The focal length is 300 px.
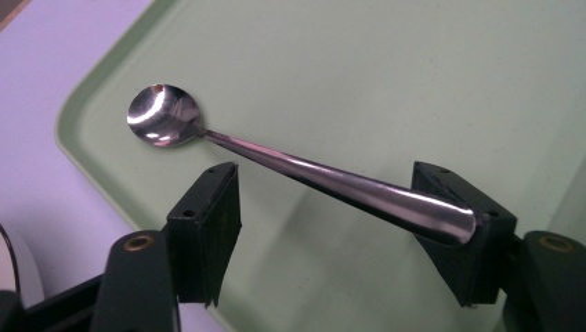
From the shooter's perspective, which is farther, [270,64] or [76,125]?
[76,125]

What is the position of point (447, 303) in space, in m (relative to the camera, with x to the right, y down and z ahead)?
(0.052, 0.047, 0.101)

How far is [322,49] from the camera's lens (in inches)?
6.27

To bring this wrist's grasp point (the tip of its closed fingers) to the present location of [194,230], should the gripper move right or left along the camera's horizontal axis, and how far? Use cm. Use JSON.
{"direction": "left", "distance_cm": 3.2}

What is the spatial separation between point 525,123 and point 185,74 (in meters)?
0.177

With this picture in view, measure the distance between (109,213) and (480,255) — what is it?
17.3cm

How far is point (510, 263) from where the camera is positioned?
66 mm

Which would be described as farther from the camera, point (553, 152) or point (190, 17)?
point (190, 17)

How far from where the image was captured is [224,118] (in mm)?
162

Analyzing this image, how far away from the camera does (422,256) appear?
0.108 m

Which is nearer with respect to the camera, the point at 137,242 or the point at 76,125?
the point at 137,242

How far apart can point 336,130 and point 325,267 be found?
6.0 centimetres

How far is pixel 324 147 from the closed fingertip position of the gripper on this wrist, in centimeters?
2.9

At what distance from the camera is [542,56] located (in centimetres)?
12.3

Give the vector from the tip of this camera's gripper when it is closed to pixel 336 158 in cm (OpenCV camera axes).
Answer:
(1.0, -1.1, 2.0)

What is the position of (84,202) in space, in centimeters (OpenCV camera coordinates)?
(-12.1, 2.1, 17.3)

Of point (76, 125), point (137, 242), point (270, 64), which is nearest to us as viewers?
point (137, 242)

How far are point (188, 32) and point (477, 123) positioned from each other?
181 millimetres

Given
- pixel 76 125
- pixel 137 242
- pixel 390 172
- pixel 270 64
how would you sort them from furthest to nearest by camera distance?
pixel 76 125 > pixel 270 64 > pixel 390 172 > pixel 137 242

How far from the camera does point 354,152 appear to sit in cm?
13.2

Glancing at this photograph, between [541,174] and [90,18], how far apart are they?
32.6cm

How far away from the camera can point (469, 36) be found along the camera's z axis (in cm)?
13.6

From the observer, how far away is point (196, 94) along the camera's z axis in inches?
6.91

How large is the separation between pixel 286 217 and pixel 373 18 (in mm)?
113

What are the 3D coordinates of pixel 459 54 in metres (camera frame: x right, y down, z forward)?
(0.075, -0.050, 0.134)

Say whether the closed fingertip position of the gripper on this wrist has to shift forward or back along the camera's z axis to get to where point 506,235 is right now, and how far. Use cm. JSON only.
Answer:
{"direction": "back", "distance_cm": 4.8}

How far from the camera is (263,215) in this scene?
0.439ft
